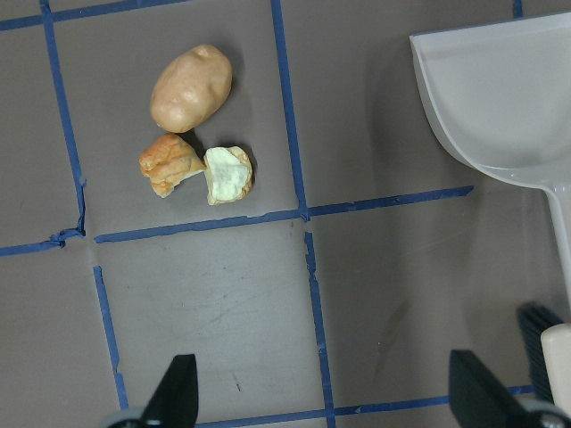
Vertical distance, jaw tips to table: 30 cm
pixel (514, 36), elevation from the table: 0 cm
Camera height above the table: 45 cm
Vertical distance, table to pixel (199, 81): 6 cm
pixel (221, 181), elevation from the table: 4 cm
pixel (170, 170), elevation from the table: 4 cm
